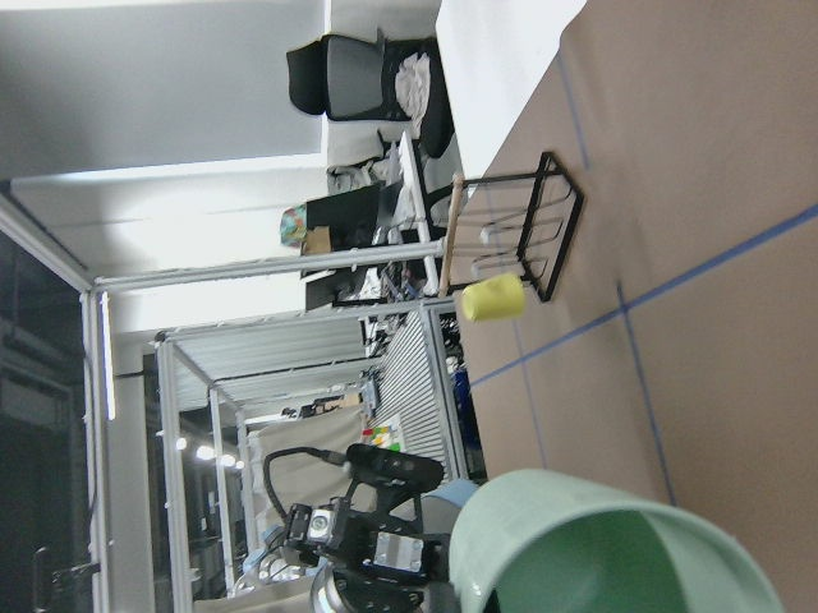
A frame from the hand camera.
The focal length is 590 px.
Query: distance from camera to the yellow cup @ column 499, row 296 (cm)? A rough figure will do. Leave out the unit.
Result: 95
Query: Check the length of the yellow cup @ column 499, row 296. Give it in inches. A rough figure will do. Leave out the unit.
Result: 4
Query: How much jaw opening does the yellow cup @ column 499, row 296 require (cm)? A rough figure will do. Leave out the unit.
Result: 6
